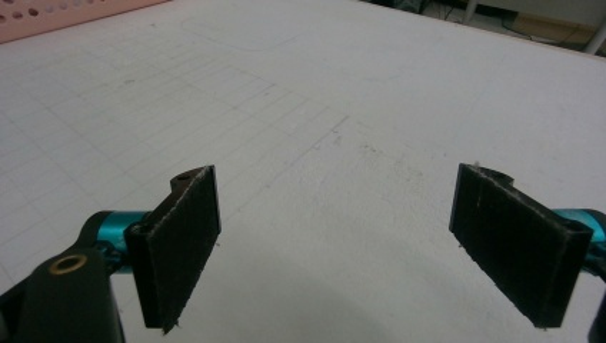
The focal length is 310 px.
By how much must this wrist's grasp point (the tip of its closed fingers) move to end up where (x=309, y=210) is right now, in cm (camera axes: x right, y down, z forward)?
(-0.5, 1.6, 6.4)

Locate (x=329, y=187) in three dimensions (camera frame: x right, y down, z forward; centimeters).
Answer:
(1.6, 1.0, 19.0)

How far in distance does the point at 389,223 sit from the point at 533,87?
227mm

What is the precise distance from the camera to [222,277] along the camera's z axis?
0.483ft

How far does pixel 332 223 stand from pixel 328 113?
106 millimetres

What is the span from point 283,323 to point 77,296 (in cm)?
9.8

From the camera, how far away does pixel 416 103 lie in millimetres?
260

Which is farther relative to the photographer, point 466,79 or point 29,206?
point 466,79

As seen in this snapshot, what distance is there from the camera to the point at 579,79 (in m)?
0.30

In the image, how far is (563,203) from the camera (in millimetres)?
185

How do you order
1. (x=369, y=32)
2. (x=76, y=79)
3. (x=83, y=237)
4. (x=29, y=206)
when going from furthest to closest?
1. (x=369, y=32)
2. (x=76, y=79)
3. (x=29, y=206)
4. (x=83, y=237)

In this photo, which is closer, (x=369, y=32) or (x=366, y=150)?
(x=366, y=150)

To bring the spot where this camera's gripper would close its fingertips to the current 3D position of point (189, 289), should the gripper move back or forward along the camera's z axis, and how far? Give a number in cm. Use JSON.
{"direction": "back", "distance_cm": 3.4}

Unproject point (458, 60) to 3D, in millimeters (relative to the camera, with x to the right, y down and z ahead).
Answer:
(162, -115, 322)

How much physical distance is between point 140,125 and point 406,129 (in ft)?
0.66

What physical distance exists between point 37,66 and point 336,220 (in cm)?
32.8

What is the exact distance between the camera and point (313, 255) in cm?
15.7

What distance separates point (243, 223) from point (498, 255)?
0.401ft

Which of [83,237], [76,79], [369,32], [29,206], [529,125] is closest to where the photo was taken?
[83,237]

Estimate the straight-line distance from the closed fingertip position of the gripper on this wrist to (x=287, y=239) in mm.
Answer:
61

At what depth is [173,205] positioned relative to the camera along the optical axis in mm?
73

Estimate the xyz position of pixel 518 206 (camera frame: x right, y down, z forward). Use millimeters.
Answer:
(51, 8, 73)

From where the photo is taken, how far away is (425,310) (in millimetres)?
138

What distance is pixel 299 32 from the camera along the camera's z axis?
371 millimetres

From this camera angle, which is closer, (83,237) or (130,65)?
(83,237)

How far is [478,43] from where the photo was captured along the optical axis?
35.6 cm

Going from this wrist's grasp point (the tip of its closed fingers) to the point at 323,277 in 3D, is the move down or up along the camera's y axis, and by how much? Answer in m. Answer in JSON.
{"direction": "down", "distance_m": 0.044}
